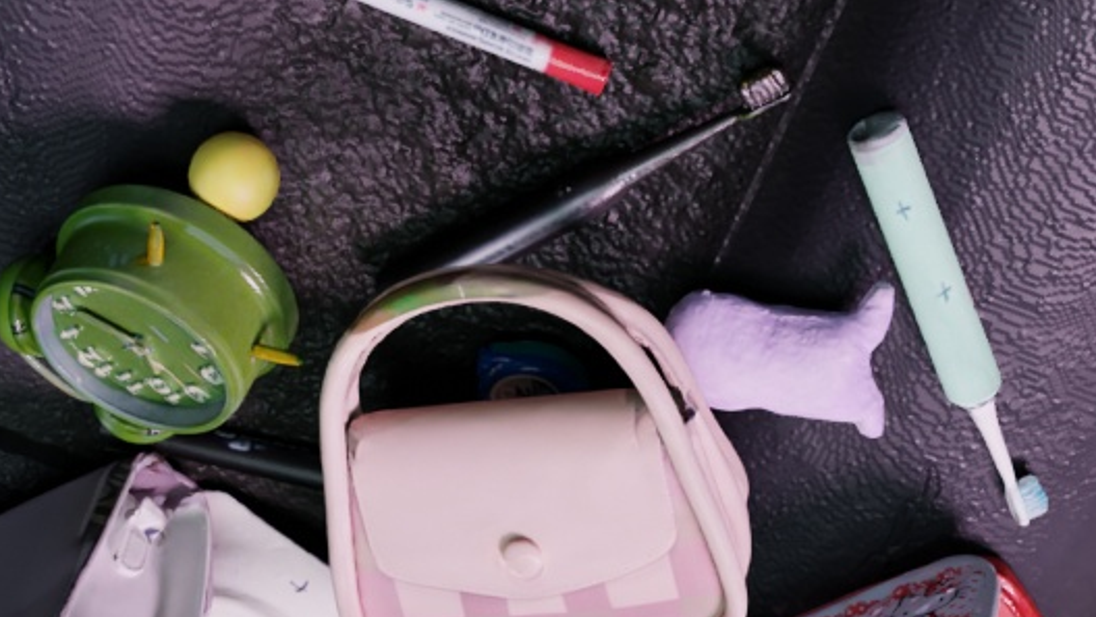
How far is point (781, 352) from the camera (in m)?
0.849
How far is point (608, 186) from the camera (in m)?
0.830
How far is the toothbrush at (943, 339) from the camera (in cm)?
85.9
